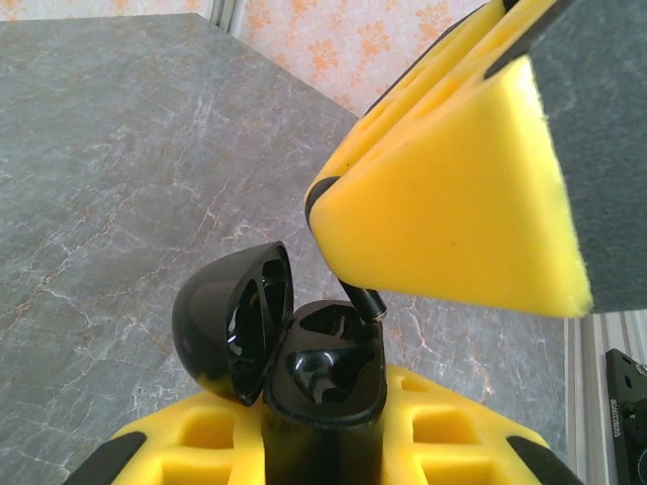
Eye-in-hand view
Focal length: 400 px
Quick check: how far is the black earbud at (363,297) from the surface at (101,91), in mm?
445 mm

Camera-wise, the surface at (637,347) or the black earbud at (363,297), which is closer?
The black earbud at (363,297)

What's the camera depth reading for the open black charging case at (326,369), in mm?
76 mm

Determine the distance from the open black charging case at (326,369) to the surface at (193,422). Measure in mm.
25 mm

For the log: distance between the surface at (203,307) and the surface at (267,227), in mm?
310 mm

